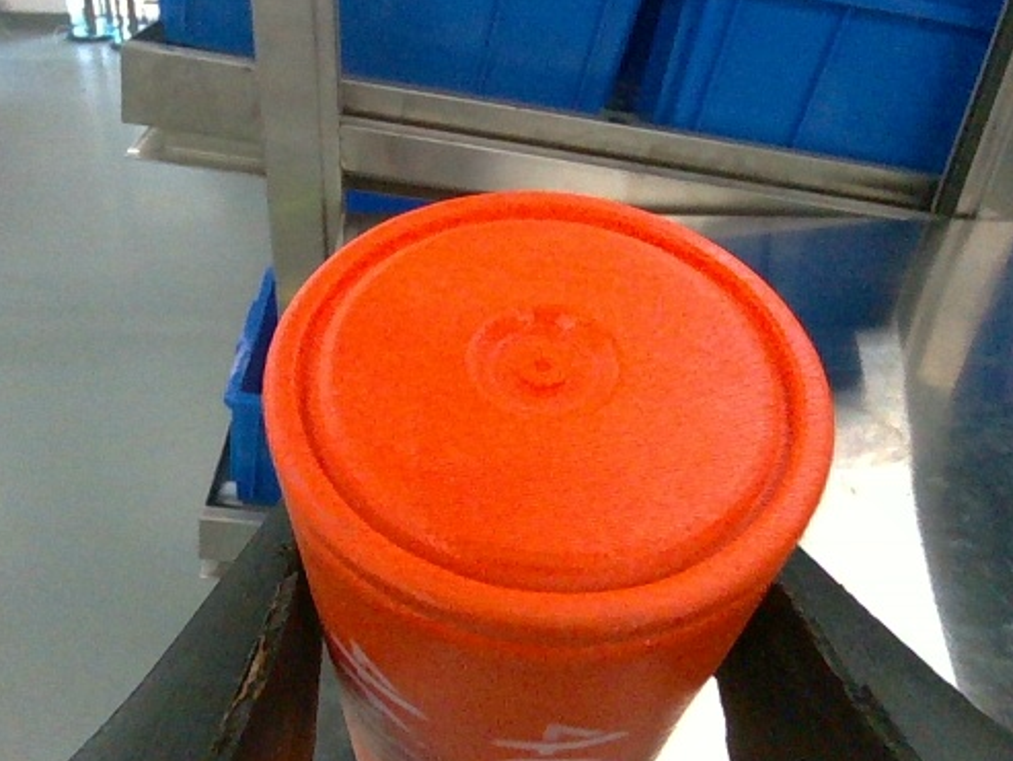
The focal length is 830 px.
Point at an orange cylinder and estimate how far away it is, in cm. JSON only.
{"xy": [549, 414], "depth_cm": 6.8}
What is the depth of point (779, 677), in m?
0.08
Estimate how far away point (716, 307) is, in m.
0.07
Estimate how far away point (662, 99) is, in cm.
80.2
